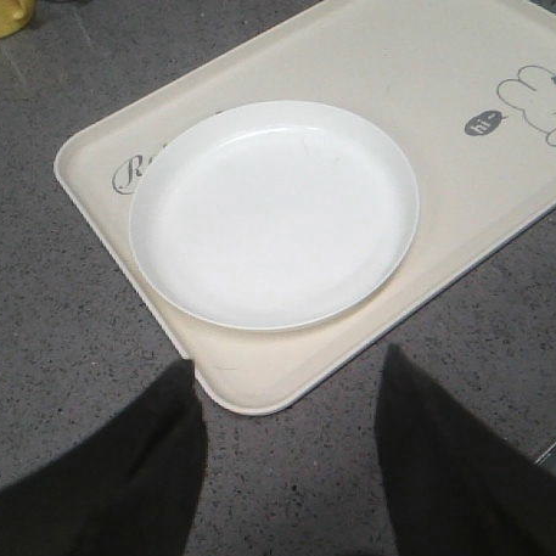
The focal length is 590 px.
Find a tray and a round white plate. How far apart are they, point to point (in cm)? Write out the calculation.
Tray: at (506, 104), depth ≈ 42.8 cm
Round white plate: at (274, 213), depth ≈ 39.2 cm
Gap across the image ≈ 18.4 cm
Depth gap = 42.8 - 39.2 = 3.6 cm
Distance = √(gap across the image² + depth gap²) = √(18.4² + 3.6²) = 18.7 cm
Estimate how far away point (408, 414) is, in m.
0.11
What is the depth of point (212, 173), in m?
0.42
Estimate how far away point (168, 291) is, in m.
0.36
